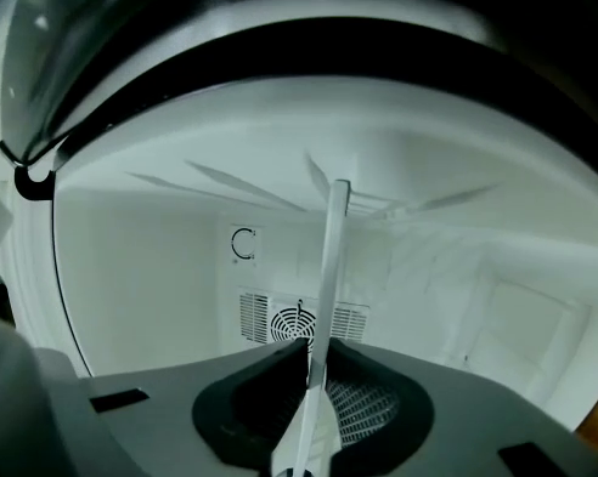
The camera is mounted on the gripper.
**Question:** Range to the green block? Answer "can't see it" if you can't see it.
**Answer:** can't see it

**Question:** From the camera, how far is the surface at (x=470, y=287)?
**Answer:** approx. 18.2 centimeters

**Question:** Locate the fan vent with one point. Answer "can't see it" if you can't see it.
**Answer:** (x=294, y=322)

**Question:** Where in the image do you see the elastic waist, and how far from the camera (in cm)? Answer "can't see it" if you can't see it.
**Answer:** can't see it

